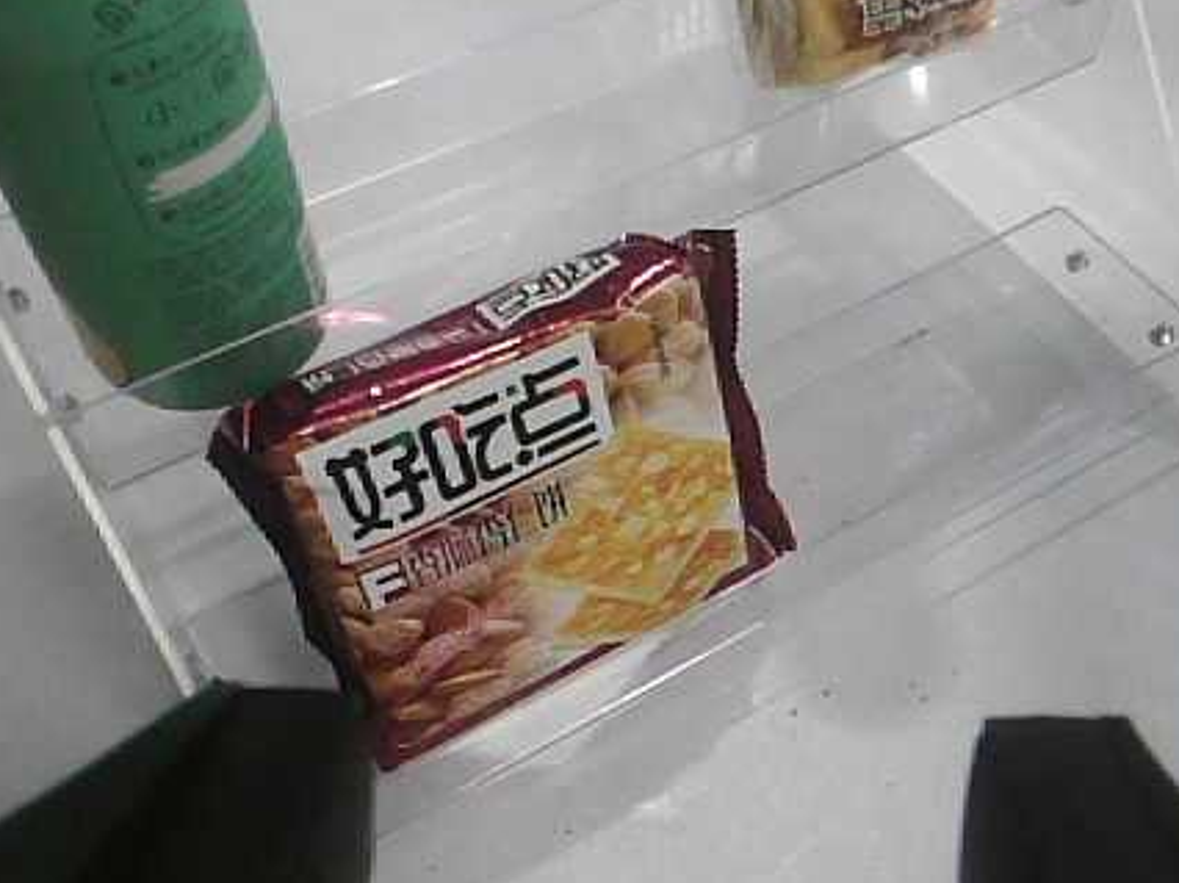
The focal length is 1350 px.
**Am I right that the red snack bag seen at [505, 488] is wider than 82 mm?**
Yep.

